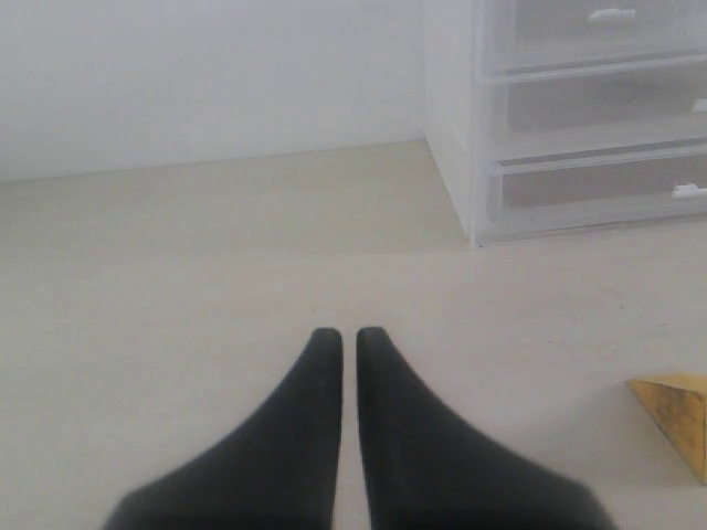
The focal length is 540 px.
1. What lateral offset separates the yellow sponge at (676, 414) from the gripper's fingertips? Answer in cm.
right by 16.9
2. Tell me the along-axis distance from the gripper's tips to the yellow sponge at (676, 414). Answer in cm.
13.7
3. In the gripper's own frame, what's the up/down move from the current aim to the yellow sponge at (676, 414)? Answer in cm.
down by 11.5
